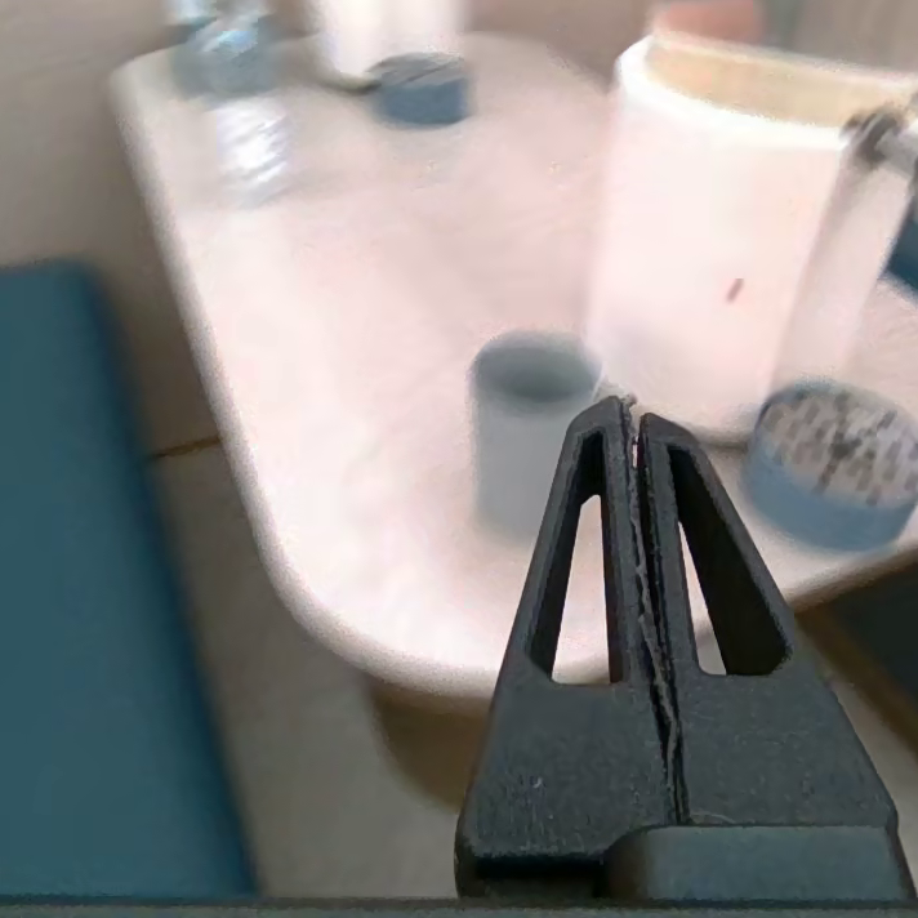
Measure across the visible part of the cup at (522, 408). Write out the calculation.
True size ≈ 12.3 cm
Edge pixels: (475, 507), (559, 332)
Size in pixels = √((559 − 475)² + (507 − 332)²) = 194 px
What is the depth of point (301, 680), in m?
1.300
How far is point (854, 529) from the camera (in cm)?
54.1
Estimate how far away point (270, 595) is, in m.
1.418
